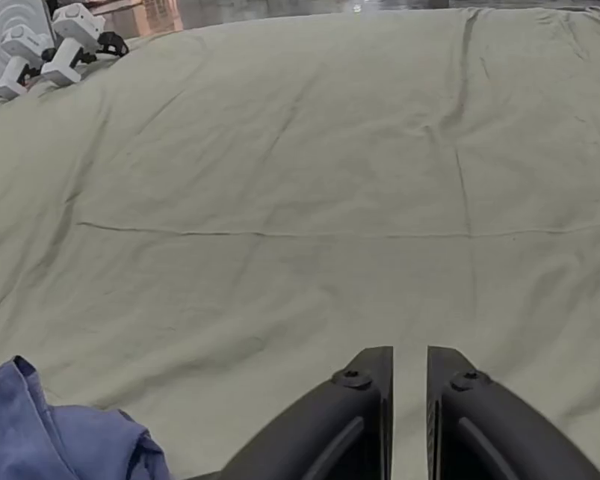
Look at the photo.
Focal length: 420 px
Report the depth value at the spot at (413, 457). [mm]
approx. 201 mm

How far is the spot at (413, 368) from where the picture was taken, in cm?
approx. 24.0 cm

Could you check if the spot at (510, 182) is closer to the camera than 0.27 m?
no

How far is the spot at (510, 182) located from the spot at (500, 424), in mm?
approx. 324 mm

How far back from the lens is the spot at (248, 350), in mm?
approx. 274 mm

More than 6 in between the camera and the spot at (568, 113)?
yes

